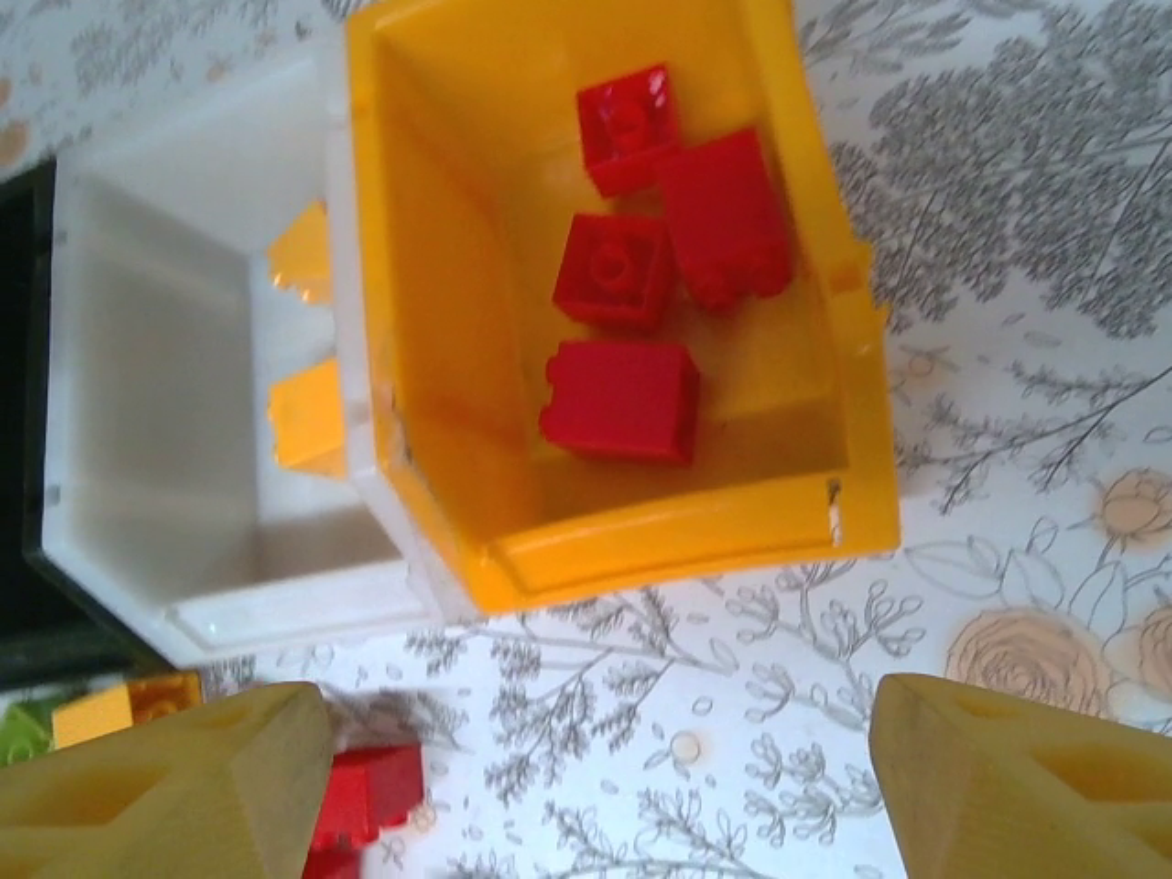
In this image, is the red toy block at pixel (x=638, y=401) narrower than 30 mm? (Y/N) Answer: N
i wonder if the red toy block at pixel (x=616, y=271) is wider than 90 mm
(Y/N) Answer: N
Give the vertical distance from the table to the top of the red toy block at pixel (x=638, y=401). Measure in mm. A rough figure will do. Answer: Its top is 37 mm up.
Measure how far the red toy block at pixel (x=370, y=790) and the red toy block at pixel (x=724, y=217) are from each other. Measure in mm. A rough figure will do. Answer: My estimate is 204 mm.
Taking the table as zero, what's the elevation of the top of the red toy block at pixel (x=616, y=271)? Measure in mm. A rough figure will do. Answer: It reaches 27 mm.
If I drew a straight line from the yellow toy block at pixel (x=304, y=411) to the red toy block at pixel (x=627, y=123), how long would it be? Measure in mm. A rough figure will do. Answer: Roughly 147 mm.
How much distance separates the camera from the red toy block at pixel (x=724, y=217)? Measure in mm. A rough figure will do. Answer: That's 209 mm.
